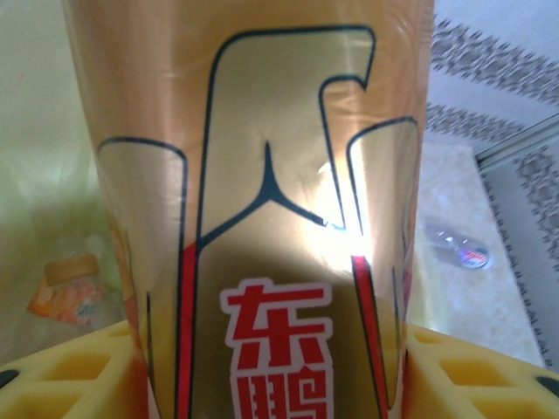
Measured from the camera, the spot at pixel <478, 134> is 27.7 in away.
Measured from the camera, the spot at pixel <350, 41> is 2.1 in away.
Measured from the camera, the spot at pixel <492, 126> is 26.7 in away.
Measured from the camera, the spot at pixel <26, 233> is 11.1 in away.
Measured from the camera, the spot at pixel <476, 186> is 28.6 in away.
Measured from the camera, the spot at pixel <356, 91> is 2.2 in away.
